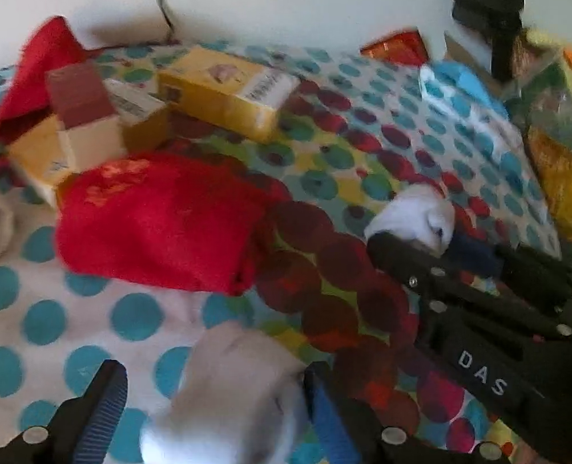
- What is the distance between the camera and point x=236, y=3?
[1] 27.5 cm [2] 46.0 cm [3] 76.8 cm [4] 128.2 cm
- [1] 27.5 cm
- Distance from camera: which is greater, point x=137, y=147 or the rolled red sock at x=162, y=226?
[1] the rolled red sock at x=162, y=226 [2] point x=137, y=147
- [2] point x=137, y=147
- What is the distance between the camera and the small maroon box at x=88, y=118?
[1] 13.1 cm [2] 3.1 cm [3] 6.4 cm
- [1] 13.1 cm
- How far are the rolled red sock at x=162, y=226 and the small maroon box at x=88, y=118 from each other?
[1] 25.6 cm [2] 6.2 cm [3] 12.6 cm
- [2] 6.2 cm
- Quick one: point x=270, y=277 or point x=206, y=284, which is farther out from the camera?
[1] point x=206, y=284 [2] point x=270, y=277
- [2] point x=270, y=277
